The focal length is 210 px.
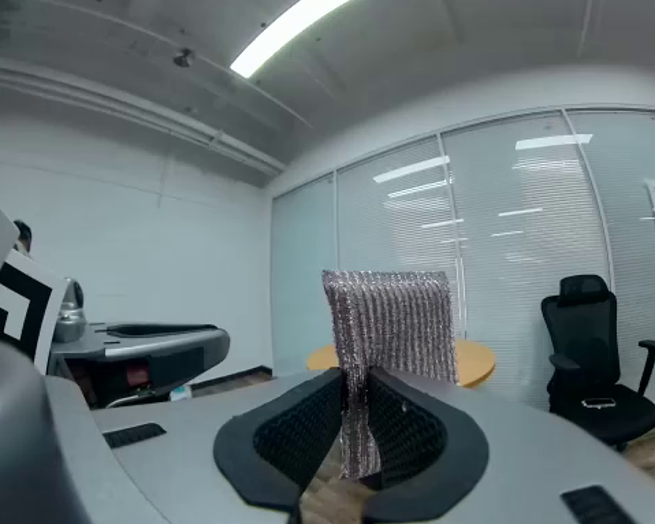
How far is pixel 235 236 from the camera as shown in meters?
2.398

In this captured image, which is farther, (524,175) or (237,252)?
(237,252)

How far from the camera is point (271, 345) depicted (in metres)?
2.471

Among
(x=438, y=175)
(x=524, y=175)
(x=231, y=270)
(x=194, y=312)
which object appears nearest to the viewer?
(x=524, y=175)

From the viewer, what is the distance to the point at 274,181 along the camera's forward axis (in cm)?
272.6

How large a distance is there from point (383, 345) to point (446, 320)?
0.146 feet

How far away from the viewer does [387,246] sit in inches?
63.22

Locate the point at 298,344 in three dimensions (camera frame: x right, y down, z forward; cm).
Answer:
(-32.5, 88.9, 215.4)

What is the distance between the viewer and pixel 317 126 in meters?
2.294

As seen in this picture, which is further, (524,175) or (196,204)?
(196,204)

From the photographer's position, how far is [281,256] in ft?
8.089

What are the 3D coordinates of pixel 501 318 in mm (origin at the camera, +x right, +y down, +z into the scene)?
(1102, 356, 1018)

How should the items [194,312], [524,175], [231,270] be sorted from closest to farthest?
[524,175] → [194,312] → [231,270]

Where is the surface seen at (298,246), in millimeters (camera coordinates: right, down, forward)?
(-317, -166, 2274)

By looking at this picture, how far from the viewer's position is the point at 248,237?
8.177ft

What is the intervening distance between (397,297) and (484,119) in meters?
1.875

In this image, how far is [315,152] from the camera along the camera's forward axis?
7.420 feet

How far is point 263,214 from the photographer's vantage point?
2682mm

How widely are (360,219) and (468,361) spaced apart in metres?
1.394

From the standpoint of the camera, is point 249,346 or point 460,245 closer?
point 460,245

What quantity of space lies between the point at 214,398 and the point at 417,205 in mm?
1659

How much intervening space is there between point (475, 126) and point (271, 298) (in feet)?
8.882

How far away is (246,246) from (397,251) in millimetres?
1783
